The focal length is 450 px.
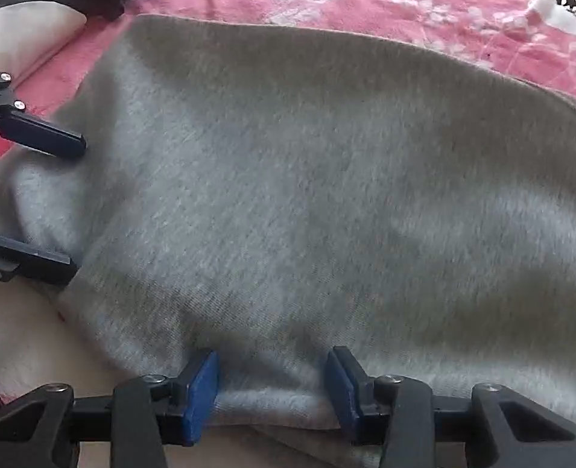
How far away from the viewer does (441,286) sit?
0.559 ft

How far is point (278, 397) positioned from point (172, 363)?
0.041 metres

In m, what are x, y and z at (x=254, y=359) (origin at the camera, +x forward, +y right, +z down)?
(0.155, -0.012, 0.045)

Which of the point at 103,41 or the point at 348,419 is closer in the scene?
the point at 348,419

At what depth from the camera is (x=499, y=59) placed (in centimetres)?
29.5

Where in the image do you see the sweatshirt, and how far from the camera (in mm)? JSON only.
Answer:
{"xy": [368, 201], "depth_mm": 197}

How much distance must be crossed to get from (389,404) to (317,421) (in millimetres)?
50

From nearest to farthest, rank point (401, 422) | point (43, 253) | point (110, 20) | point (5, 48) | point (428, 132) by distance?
point (401, 422), point (43, 253), point (428, 132), point (5, 48), point (110, 20)

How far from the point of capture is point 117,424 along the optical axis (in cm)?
7.2

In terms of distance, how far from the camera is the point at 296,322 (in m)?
0.164

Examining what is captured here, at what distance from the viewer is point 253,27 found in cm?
26.6

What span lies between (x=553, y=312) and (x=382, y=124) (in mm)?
125

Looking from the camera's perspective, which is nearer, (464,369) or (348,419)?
(348,419)

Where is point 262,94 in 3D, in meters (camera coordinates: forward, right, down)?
(0.248, -0.015, -0.080)

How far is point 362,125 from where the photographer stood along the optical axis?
8.85 inches

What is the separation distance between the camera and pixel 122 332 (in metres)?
0.163

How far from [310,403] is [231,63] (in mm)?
207

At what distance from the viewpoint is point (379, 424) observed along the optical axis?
9.1 cm
